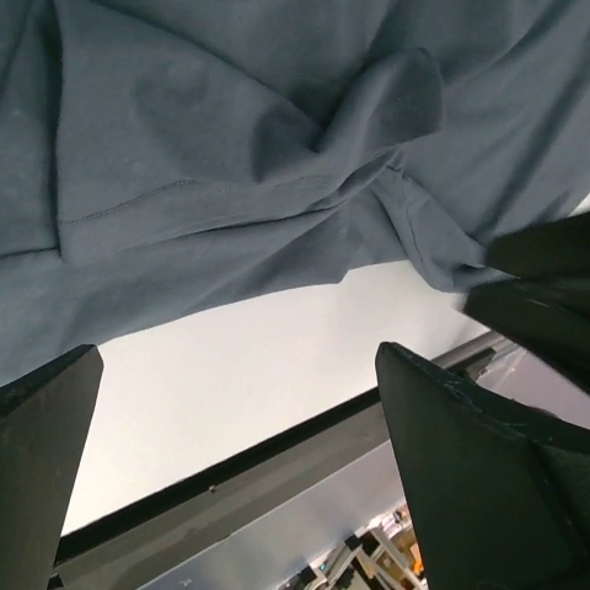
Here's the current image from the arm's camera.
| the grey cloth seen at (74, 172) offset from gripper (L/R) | 5.3 centimetres to the left |
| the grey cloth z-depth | 16.0 centimetres |
